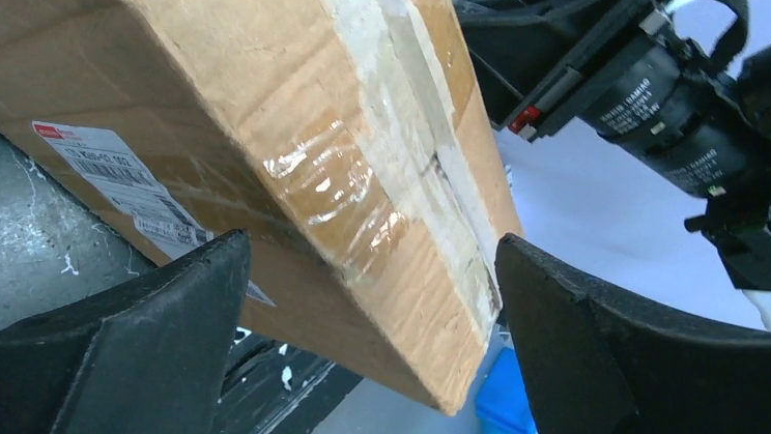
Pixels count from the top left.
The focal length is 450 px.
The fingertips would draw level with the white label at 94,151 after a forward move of 54 millimeters.
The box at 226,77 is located 68 millimeters from the end effector's fingertips.
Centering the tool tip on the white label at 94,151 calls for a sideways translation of 121 millimeters to the left.
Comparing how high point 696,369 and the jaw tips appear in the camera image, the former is lower.
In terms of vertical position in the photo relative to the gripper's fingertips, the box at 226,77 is further up.
